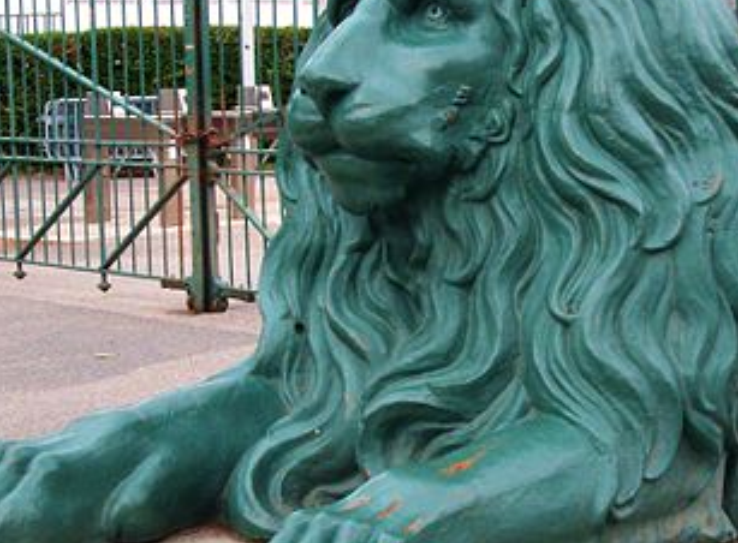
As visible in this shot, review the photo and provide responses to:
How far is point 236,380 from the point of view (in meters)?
3.68

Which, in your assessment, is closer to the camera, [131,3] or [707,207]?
[707,207]

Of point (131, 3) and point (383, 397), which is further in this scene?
point (131, 3)

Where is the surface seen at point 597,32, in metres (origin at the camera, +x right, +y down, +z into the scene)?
(0.40, -0.41, 3.18)

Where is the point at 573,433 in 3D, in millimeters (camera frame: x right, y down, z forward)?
(343, 272, 3085)

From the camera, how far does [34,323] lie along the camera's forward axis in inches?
403

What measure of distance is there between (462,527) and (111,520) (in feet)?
2.91

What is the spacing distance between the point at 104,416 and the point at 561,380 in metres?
0.94

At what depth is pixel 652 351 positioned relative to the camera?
10.3 ft

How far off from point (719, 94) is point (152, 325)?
7.01 metres

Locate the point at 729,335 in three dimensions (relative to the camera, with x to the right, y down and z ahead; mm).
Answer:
(642, 114, 3259)

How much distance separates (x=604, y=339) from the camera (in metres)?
3.12

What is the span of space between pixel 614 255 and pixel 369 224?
1.59ft

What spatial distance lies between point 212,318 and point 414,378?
707 centimetres

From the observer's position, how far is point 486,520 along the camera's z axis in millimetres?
2938

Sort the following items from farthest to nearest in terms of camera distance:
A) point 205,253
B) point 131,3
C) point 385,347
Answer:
1. point 131,3
2. point 205,253
3. point 385,347

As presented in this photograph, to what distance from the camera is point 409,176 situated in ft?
10.4

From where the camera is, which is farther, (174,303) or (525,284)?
(174,303)

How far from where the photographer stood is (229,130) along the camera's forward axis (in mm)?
12503

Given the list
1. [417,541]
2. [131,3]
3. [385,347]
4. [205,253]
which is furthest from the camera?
[131,3]

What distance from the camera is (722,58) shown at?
3307mm

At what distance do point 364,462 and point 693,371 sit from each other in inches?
24.0

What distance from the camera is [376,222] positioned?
3.34m
